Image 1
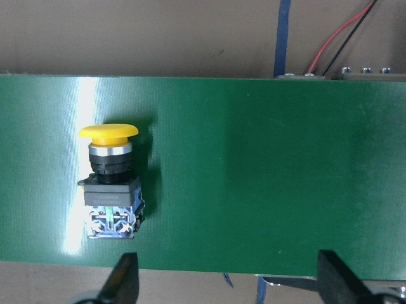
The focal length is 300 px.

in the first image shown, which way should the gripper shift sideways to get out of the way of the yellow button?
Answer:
right
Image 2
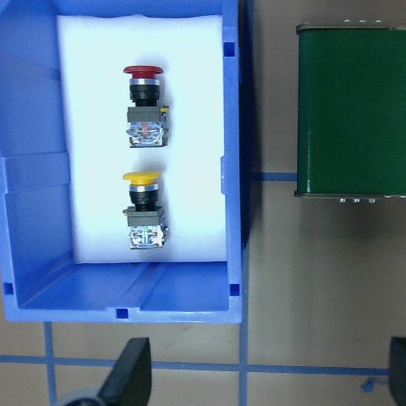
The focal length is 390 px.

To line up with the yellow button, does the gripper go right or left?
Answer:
left
